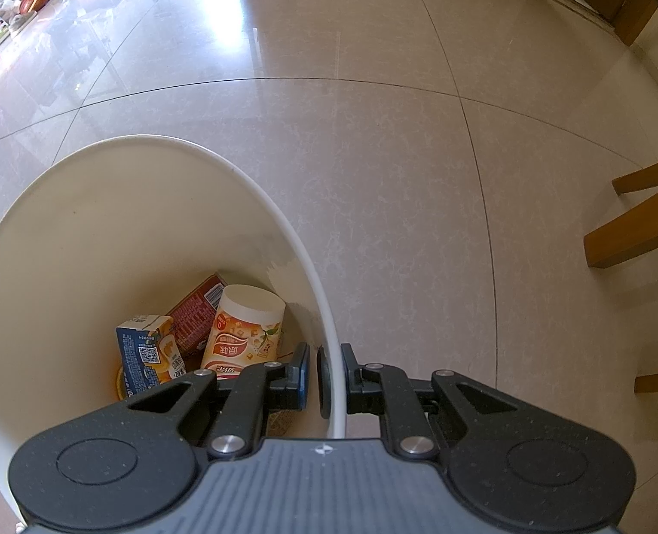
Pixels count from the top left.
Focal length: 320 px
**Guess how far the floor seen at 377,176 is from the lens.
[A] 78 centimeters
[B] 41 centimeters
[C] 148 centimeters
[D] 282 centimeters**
[B] 41 centimeters

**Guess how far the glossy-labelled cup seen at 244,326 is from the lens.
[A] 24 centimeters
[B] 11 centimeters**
[A] 24 centimeters

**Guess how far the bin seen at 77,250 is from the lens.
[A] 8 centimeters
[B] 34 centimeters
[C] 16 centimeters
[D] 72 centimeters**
[C] 16 centimeters

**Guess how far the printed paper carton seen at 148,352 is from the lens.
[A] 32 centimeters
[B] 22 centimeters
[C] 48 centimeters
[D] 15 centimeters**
[B] 22 centimeters

